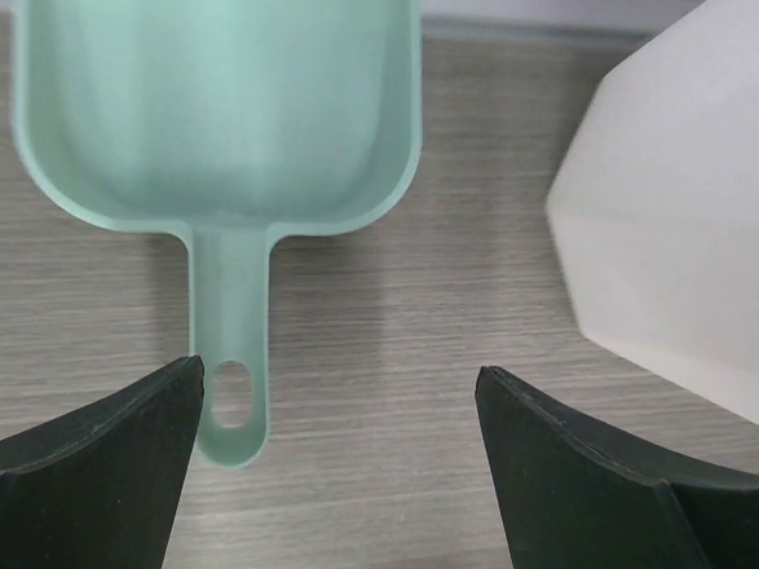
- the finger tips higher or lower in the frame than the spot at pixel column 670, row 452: higher
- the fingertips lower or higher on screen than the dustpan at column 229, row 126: lower
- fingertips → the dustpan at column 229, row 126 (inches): 4.3
